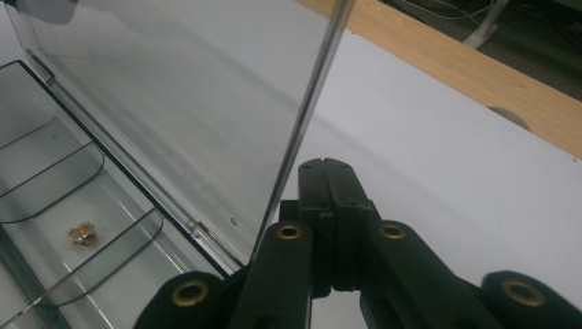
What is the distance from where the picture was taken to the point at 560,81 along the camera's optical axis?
1.299 meters

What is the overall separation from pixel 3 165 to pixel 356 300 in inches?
8.85

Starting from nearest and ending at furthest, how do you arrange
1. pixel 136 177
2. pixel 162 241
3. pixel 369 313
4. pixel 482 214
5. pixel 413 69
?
pixel 369 313, pixel 136 177, pixel 162 241, pixel 482 214, pixel 413 69

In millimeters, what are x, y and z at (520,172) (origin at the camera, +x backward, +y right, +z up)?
(-209, 163, -6)

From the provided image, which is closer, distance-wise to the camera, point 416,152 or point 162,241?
point 162,241

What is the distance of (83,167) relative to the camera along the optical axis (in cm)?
18.3

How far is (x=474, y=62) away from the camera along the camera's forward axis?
299 millimetres

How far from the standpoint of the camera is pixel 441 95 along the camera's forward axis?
9.60 inches

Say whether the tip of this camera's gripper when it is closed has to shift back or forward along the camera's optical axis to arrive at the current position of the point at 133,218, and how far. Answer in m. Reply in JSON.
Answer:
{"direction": "forward", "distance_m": 0.057}

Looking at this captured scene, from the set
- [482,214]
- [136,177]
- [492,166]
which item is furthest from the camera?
[492,166]

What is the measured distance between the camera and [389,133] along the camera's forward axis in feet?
0.719

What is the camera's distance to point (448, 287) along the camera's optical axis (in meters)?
0.053

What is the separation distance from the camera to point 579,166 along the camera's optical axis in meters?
0.216

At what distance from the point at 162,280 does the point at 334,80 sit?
188 mm

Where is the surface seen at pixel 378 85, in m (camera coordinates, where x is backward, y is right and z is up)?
(-0.244, 0.072, 0.065)

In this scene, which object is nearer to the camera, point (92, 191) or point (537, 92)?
point (92, 191)

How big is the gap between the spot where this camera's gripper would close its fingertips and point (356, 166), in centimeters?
9.6

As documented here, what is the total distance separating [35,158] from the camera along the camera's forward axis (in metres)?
0.186

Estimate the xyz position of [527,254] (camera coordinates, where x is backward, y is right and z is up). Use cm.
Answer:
(-17.8, 14.2, -5.4)

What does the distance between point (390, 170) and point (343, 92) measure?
0.075 metres

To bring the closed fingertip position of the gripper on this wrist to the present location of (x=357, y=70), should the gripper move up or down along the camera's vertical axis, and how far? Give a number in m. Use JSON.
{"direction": "up", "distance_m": 0.086}

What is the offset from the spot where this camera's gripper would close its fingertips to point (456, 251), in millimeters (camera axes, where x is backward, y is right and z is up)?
(-63, 89, -45)

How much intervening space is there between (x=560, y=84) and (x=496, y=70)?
1.415 m

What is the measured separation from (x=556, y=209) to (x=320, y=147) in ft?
0.528

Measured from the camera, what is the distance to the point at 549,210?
7.68 inches

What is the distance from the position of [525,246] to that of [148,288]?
0.715 feet

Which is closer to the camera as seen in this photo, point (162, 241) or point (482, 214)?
point (162, 241)
